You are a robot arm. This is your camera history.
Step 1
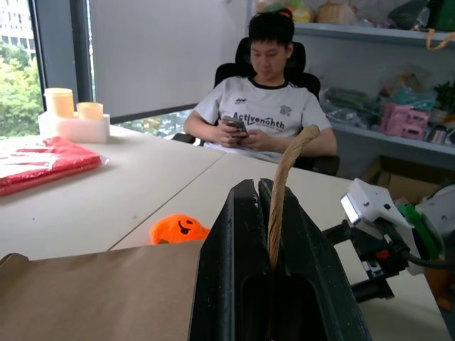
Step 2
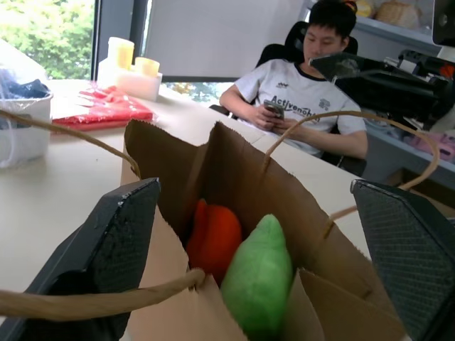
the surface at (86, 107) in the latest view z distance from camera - 53.6 cm
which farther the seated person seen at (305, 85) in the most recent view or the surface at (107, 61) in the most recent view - The seated person seen at (305, 85) in the most recent view
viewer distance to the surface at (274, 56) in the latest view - 109.4 cm
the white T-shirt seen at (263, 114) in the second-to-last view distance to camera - 104.0 cm
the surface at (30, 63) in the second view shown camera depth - 38.5 cm
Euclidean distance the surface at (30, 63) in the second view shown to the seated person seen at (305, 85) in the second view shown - 86.2 cm
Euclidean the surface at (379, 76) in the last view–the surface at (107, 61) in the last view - 63.5 cm
